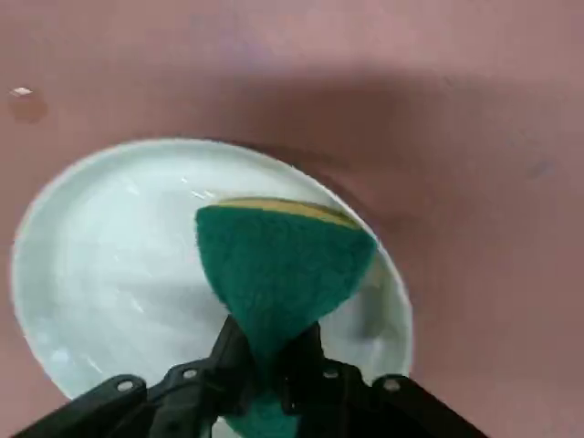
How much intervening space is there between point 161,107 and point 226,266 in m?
0.070

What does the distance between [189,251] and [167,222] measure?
17 millimetres

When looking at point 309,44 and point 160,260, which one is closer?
point 309,44

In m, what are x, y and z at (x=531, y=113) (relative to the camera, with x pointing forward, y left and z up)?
(0.127, -0.086, 0.040)

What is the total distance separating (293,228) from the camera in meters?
0.136

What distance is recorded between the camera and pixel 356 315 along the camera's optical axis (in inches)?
6.53

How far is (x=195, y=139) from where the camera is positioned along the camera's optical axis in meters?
0.146

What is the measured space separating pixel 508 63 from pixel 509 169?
0.039 m

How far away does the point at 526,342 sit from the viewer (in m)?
0.165

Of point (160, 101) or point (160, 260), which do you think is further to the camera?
point (160, 260)

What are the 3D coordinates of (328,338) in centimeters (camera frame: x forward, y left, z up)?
(17.4, -1.7, -5.7)

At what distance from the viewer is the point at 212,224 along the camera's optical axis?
0.466 feet

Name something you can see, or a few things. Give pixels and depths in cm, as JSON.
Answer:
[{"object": "pale blue-green plate", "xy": [119, 265], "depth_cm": 17.2}]

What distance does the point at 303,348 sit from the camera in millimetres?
119

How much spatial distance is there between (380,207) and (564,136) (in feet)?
0.234

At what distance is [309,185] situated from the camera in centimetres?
13.6

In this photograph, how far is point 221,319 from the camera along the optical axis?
7.01 inches
